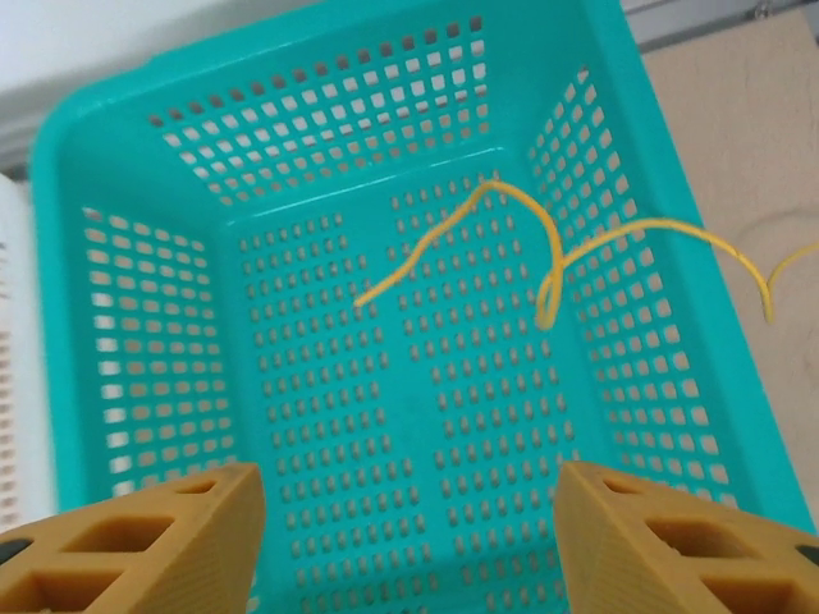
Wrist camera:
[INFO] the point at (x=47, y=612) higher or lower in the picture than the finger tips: lower
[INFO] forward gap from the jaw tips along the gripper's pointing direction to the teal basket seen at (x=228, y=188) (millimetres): 223
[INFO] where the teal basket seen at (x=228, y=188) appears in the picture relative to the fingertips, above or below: above
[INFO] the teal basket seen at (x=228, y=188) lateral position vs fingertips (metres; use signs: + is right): -0.108
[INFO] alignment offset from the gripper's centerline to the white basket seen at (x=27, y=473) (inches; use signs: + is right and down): (-6.0, 3.0)
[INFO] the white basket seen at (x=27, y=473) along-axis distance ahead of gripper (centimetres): 7.6
